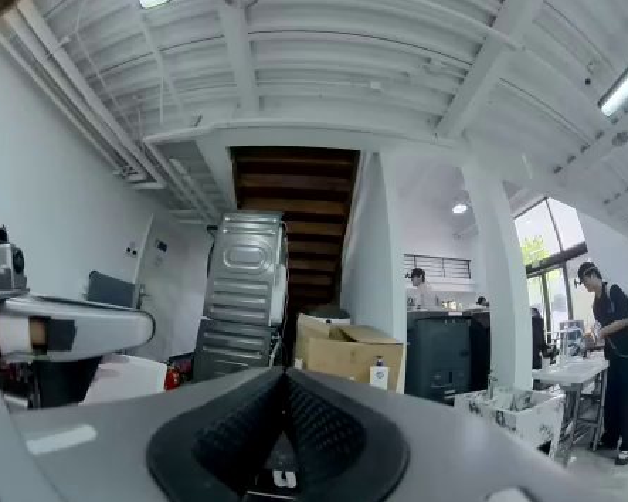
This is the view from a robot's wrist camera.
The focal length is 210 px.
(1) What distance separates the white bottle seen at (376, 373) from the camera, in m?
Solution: 0.95 metres
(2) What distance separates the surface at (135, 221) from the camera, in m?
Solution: 2.14 metres
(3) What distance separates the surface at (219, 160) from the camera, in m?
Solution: 1.91 metres
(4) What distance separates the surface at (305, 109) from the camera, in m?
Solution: 1.61 metres
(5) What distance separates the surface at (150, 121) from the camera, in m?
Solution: 1.59 metres
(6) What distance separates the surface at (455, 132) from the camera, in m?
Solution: 1.60 metres
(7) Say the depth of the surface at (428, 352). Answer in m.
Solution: 1.37 metres
